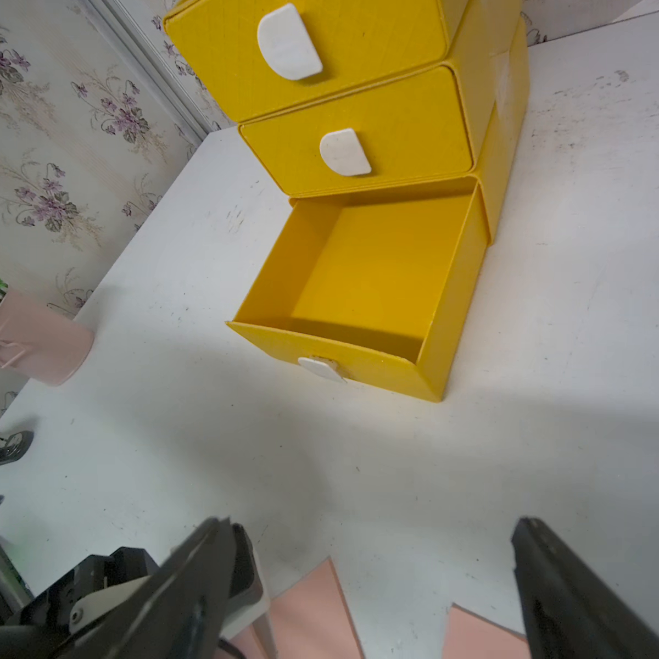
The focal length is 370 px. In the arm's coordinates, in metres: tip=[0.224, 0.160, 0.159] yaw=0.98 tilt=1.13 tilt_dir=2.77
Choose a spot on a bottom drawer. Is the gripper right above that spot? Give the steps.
Bottom drawer: at (358, 298)
Spot straight below the gripper: (479, 577)
Gap right in the image ≈ -0.076 m
Gap up in the image ≈ 0.213 m
Image right, in the arm's axes = (cos(yaw), sin(yaw)) = (cos(0.98), sin(0.98)) = (0.557, 0.830)
Image up, in the arm's axes = (-sin(yaw), cos(yaw)) = (-0.830, 0.557)
Move = gap right × image right + gap up × image up = -0.076 × (0.557, 0.830) + 0.213 × (-0.830, 0.557) = (-0.219, 0.056) m
Goal = tip + move = (0.224, 0.160) + (-0.219, 0.056) = (0.005, 0.216) m
Length of the move = √((-0.219)² + 0.056²) = 0.226 m
Lined up (within 0.02 m)? 0.226 ≥ 0.02, so no
